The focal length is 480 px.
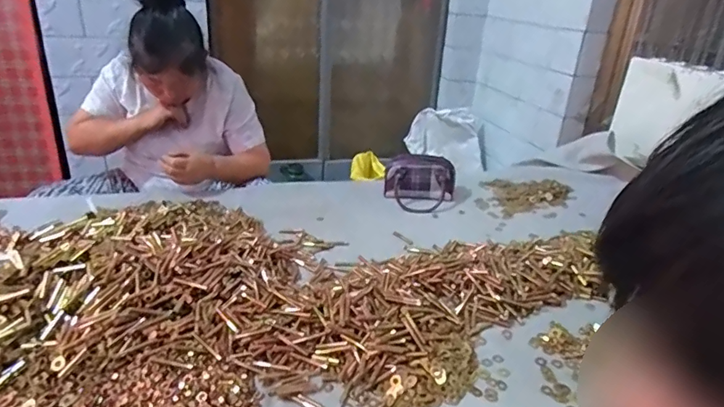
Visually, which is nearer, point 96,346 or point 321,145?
point 96,346

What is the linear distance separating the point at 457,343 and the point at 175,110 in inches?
38.64

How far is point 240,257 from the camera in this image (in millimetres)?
849

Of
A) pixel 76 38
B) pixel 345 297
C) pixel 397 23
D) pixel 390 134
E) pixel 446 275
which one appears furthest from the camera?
pixel 390 134

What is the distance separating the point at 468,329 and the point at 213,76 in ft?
3.066

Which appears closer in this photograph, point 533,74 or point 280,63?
point 533,74

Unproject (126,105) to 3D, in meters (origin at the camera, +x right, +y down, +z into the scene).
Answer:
(-0.629, -0.261, 1.297)

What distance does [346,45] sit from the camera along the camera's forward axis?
1.997 meters

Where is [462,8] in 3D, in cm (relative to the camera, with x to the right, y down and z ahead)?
(40.4, -78.7, 194.7)

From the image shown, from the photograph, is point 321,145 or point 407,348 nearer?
point 407,348

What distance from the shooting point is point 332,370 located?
2.226ft

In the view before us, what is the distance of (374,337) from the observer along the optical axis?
0.707 m

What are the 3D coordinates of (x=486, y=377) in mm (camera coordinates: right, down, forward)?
(176, 246, 684)

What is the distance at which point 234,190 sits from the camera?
4.045ft

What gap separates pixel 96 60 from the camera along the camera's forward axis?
167.4 cm

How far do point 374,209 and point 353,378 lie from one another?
0.549 m

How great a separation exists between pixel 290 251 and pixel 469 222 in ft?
1.431

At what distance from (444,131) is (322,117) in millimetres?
517

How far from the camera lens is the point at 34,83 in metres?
1.685

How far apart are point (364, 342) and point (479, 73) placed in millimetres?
1587

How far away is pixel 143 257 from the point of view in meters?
0.772

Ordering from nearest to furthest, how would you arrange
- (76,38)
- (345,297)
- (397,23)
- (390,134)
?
(345,297) → (76,38) → (397,23) → (390,134)

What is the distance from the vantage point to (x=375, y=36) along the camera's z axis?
6.641 ft
